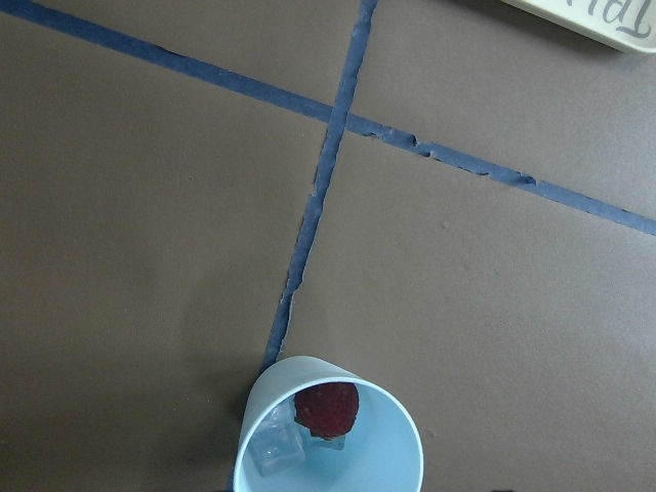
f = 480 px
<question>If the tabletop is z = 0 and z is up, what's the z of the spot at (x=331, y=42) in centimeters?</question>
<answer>0.0 cm</answer>
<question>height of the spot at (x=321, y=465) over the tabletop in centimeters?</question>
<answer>1.8 cm</answer>
